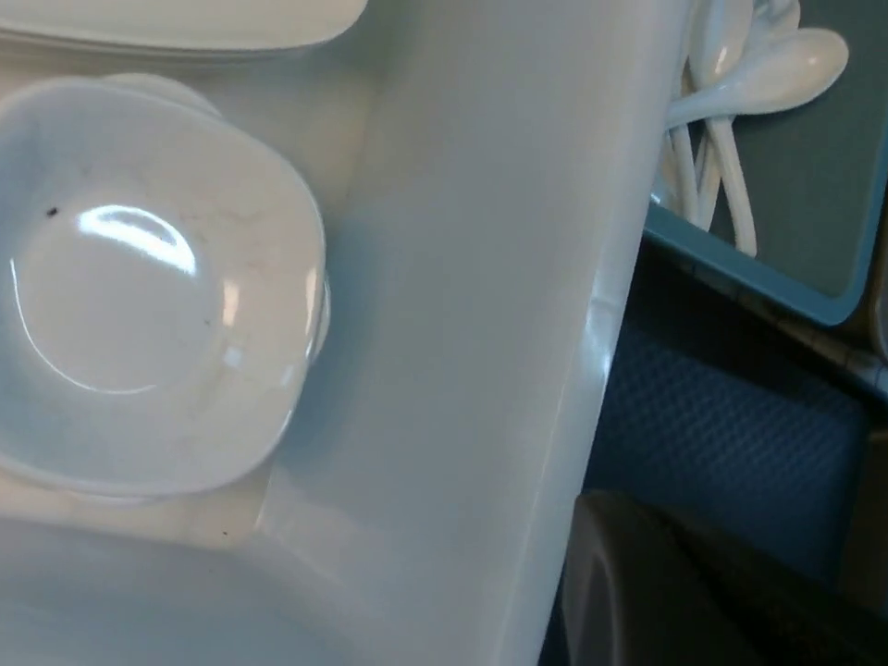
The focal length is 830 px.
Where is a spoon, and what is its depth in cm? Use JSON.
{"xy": [791, 67], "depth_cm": 46.9}
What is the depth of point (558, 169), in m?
0.287
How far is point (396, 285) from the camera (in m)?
0.341
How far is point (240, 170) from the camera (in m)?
0.284
